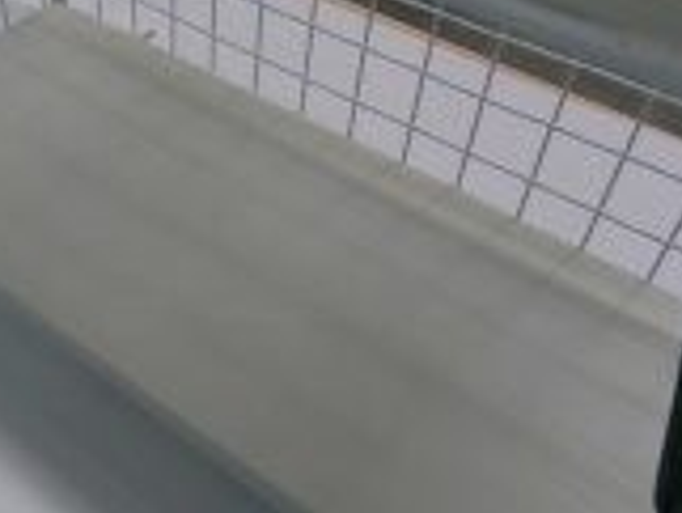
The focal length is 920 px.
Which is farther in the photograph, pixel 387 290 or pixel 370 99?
pixel 370 99

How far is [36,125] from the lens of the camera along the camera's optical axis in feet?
1.27

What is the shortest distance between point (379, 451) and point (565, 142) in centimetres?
20.2

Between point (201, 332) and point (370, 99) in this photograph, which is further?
point (370, 99)

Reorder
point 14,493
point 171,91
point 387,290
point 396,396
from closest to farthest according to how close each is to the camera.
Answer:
point 14,493 → point 396,396 → point 387,290 → point 171,91

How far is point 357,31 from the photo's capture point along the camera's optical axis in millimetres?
488

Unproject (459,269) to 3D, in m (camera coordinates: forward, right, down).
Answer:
(0.356, 0.041, 0.005)

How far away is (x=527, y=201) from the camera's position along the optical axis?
379mm

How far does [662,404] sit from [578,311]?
0.04 m

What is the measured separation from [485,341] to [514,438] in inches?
1.53

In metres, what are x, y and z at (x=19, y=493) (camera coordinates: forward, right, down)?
(0.284, -0.104, 0.078)

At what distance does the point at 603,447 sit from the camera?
0.31 meters

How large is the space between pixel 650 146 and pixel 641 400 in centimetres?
16.0

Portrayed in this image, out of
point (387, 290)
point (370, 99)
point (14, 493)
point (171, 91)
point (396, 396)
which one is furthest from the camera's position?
point (370, 99)

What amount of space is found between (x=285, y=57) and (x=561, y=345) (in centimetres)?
20.7

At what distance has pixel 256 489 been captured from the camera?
0.29m

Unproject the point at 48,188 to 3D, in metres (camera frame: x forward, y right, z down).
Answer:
(0.361, -0.118, -0.028)

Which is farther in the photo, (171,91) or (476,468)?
(171,91)

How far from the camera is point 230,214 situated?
0.36m

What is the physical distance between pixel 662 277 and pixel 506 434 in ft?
0.38

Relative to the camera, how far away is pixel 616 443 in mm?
312

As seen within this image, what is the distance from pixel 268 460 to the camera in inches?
11.36

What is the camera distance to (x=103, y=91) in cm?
41.0
